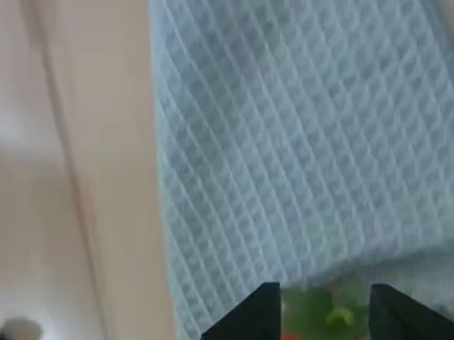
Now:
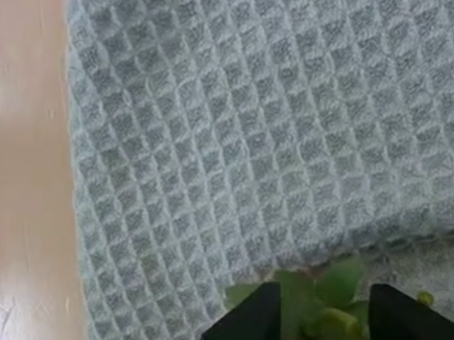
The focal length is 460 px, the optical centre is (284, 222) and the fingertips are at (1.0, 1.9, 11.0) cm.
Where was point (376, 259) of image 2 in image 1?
[371, 274]
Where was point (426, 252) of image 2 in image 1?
[402, 267]
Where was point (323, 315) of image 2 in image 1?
[339, 314]
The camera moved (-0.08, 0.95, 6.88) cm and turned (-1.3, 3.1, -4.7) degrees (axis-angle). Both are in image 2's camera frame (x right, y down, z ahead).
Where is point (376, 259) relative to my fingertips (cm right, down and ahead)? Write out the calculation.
In image 1: (371, 274)
Lens distortion: small
Corrected for the turn = (371, 274) rotated by (1.3, -3.1, 4.7) degrees = (341, 269)
Shift in x = 341 - 376 = -35 px
Pixels from centre = 341 - 284 = 57 px
Depth = (focal length * move right - pixels from centre * move ahead) / shift = (460 * (-0.08) - 57 * 6.88) / (-35) = (-36.8 - 392.16) / (-35) = -428.96 / (-35) = 12.3 cm
Right of the camera = (x - centre x) * depth / focal length = (376 - 284) * 12.3 / 460 = 2.5 cm
Down from the camera = (y - centre y) * depth / focal length = (259 - 222) * 12.3 / 460 = 1.0 cm
Offset = (right, down, depth) - fingertips = (2.5, 1.0, 12.3) - (1.0, 1.9, 11.0) = (1.5, -0.9, 1.3) cm
Between the fingers? no
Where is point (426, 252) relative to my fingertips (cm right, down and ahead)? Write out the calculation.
In image 1: (402, 267)
Lens distortion: small
Corrected for the turn = (402, 267) rotated by (1.3, -3.1, 4.7) degrees = (372, 264)
Shift in x = 372 - 426 = -54 px
Pixels from centre = 372 - 284 = 88 px
Depth = (focal length * move right - pixels from centre * move ahead) / shift = (460 * (-0.08) - 88 * 6.88) / (-54) = (-36.8 - 605.44) / (-54) = -642.24 / (-54) = 11.9 cm
Right of the camera = (x - centre x) * depth / focal length = (426 - 284) * 11.9 / 460 = 3.7 cm
Down from the camera = (y - centre y) * depth / focal length = (252 - 222) * 11.9 / 460 = 0.8 cm
Offset = (right, down, depth) - fingertips = (3.7, 0.8, 11.9) - (1.0, 1.9, 11.0) = (2.7, -1.1, 0.9) cm
Between the fingers? maybe
